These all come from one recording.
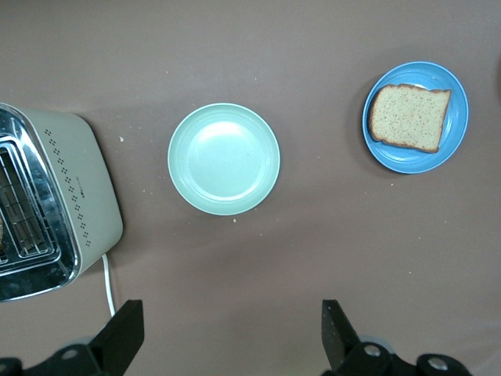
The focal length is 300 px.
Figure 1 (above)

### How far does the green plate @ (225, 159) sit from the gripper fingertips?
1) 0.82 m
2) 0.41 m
2

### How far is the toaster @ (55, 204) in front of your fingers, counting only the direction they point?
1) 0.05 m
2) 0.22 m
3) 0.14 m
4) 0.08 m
2

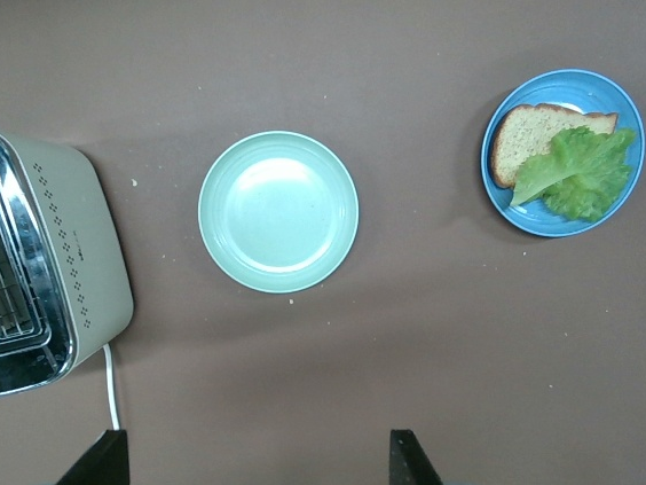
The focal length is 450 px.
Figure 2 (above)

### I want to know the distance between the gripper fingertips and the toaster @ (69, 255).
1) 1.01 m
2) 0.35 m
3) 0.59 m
2

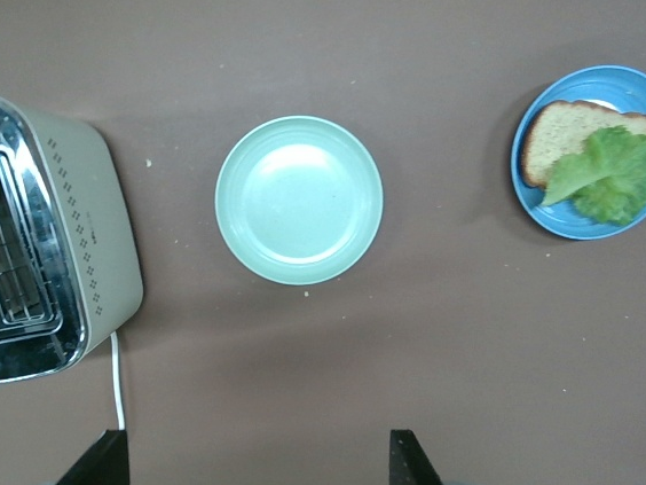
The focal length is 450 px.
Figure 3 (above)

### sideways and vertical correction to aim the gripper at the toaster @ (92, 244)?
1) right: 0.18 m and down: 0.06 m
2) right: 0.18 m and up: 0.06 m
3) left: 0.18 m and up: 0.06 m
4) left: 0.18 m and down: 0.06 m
3

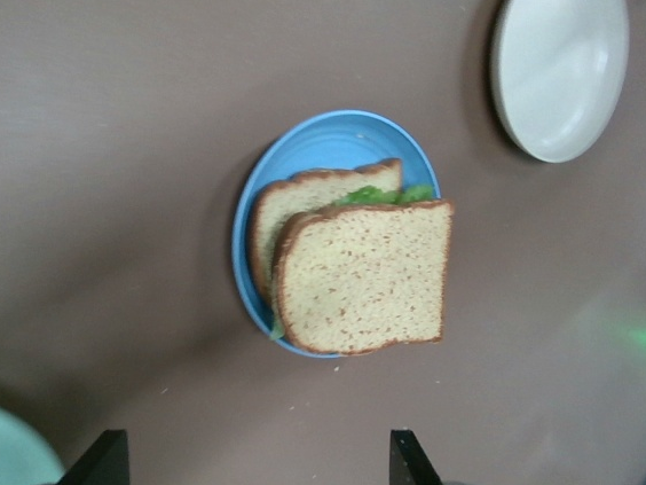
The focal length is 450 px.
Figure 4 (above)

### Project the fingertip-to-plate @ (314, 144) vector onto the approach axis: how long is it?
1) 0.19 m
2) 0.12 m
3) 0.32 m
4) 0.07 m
1

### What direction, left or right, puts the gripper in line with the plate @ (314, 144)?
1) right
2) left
1

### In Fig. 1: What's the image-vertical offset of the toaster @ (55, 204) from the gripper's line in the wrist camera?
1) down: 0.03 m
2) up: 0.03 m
2

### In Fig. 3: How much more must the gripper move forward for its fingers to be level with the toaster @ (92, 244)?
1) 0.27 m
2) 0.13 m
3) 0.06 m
1

